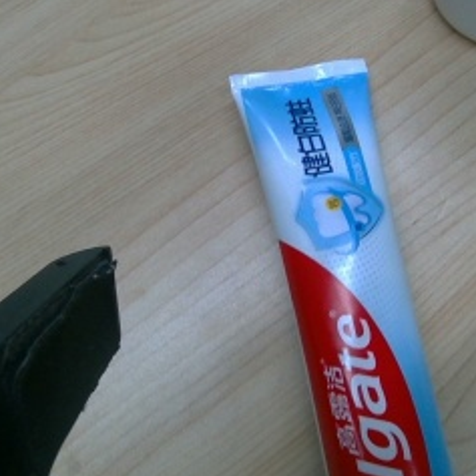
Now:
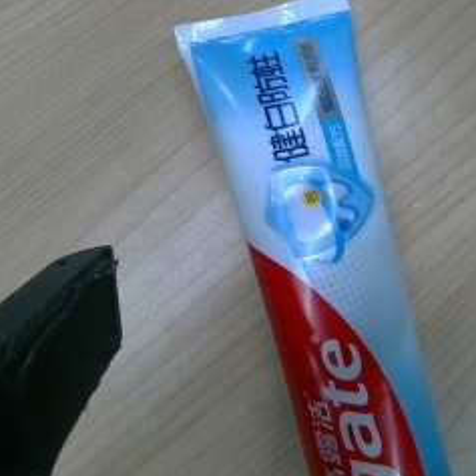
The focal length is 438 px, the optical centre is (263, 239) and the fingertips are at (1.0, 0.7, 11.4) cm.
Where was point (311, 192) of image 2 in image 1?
[333, 200]
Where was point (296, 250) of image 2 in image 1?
[319, 243]
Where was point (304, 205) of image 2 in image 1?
[327, 209]
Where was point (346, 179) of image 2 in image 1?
[362, 193]
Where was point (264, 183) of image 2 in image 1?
[295, 192]
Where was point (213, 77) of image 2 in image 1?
[258, 114]
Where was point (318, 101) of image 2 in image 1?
[341, 134]
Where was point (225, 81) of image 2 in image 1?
[267, 117]
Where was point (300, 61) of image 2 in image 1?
[327, 105]
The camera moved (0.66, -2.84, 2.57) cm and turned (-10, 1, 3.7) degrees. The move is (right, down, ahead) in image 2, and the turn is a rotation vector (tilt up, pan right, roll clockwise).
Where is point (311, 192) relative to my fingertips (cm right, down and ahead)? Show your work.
Same point in image 1: (333, 200)
Lens distortion: small
Corrected for the turn = (333, 200) rotated by (10, -1, -3.7) degrees = (322, 117)
Parallax in y = 117 - 192 = -75 px
Pixels from centre = 117 - 239 = -122 px
Depth = (focal length * move down - pixels from centre * move ahead) / parallax = (438 * (-2.84) - (-122) * 2.57) / (-75) = (-1243.92 - (-313.54)) / (-75) = -930.38 / (-75) = 12.4 cm
Right of the camera = (x - centre x) * depth / focal length = (311 - 263) * 12.4 / 438 = 1.4 cm
Down from the camera = (y - centre y) * depth / focal length = (192 - 239) * 12.4 / 438 = -1.3 cm
Offset = (right, down, depth) - fingertips = (1.4, -1.3, 12.4) - (1.0, 0.7, 11.4) = (0.4, -2.0, 1.0) cm
Between the fingers? no
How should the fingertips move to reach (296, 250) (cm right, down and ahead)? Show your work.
Same point in image 1: (319, 243)
Lens distortion: small
Corrected for the turn = (319, 243) rotated by (10, -1, -3.7) degrees = (310, 163)
Parallax in y = 163 - 250 = -87 px
Pixels from centre = 163 - 239 = -76 px
Depth = (focal length * move down - pixels from centre * move ahead) / parallax = (438 * (-2.84) - (-76) * 2.57) / (-87) = (-1243.92 - (-195.32)) / (-87) = -1048.6 / (-87) = 12.1 cm
Right of the camera = (x - centre x) * depth / focal length = (296 - 263) * 12.1 / 438 = 0.9 cm
Down from the camera = (y - centre y) * depth / focal length = (250 - 239) * 12.1 / 438 = 0.3 cm
Offset = (right, down, depth) - fingertips = (0.9, 0.3, 12.1) - (1.0, 0.7, 11.4) = (-0.1, -0.4, 0.7) cm
Between the fingers? maybe
